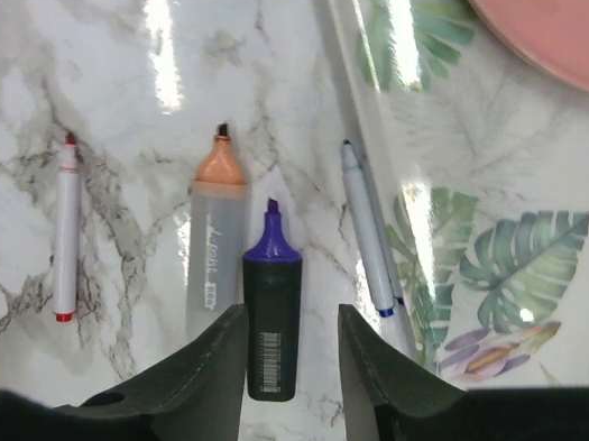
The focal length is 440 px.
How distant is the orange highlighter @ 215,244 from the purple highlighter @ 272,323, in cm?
4.5 centimetres.
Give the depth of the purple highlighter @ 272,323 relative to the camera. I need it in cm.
20.5 centimetres.
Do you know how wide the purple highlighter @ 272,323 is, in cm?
2.6 centimetres.
